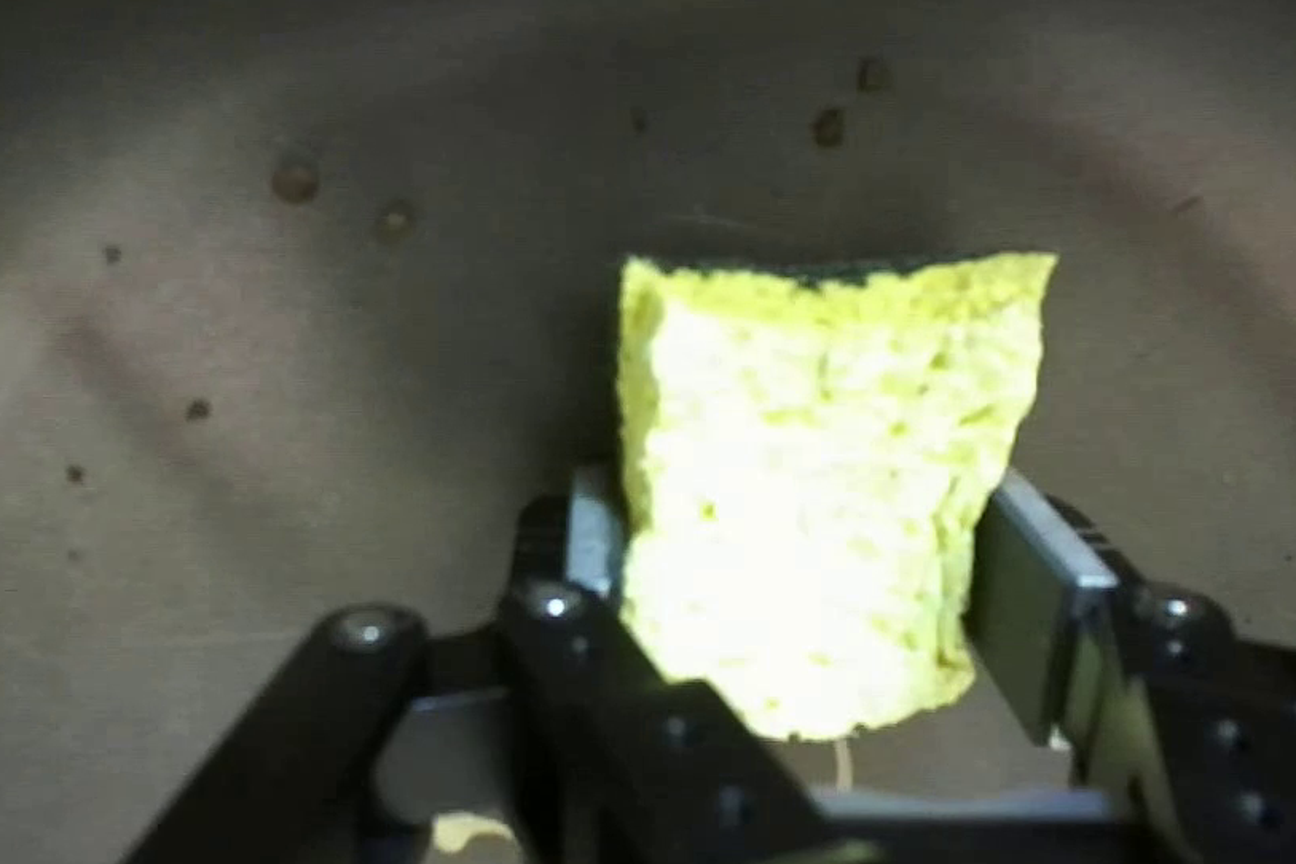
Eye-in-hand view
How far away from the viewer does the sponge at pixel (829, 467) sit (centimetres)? The sponge at pixel (829, 467) sits about 14.0 centimetres away.
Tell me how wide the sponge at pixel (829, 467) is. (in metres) Just about 0.045 metres.
